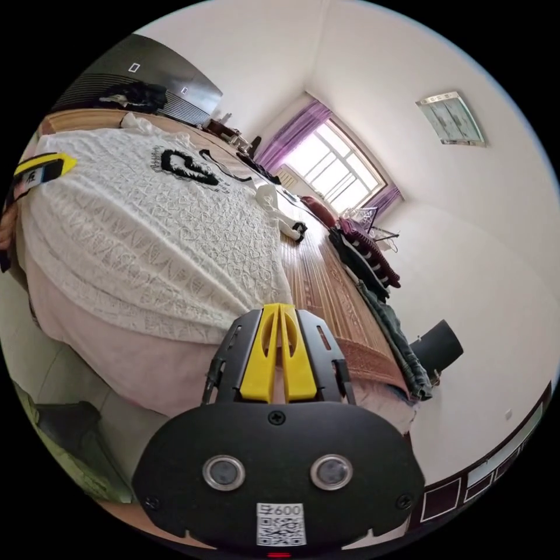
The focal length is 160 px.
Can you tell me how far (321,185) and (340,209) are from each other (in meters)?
1.016

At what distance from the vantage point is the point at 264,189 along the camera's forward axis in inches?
23.74

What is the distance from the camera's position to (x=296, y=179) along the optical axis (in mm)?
4460

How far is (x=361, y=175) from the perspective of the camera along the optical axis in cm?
406.8

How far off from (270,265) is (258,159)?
5175 mm

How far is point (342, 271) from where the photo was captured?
2.176 ft

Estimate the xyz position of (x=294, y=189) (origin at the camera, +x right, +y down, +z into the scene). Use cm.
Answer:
(43.0, -307.8, 462.0)

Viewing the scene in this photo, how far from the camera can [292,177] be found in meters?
4.410

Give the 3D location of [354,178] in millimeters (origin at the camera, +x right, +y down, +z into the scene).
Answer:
(2329, -3389, 4166)

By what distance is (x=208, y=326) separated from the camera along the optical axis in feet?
0.498

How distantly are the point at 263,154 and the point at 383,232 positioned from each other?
393.6cm

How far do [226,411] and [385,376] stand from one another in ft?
1.006

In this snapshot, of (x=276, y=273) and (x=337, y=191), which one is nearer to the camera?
(x=276, y=273)

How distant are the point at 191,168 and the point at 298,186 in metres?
5.167

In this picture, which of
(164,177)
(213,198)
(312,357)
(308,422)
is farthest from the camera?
(213,198)

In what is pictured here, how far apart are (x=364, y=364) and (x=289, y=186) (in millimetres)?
5451

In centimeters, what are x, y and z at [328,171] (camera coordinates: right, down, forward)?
(146.3, -354.8, 419.6)

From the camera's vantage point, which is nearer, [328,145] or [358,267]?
[358,267]

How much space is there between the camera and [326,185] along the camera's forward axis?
4483mm

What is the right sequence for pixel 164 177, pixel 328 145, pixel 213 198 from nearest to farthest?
1. pixel 164 177
2. pixel 213 198
3. pixel 328 145

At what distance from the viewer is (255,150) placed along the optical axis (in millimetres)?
3774

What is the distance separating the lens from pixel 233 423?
0.133 feet

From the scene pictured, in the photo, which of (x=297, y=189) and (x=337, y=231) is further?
(x=297, y=189)
